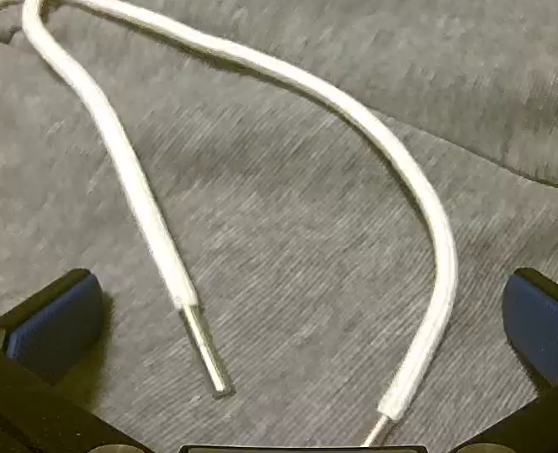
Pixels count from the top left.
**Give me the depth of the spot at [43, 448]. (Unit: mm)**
About 66 mm from the camera.

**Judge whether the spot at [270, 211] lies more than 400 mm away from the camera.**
no

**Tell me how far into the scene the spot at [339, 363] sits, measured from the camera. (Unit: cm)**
13.0 cm.

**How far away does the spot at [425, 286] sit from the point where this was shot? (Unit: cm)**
I'd estimate 14.2 cm.

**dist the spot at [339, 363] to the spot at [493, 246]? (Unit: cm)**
I'd say 4.8 cm.

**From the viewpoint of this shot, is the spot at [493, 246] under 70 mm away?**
no

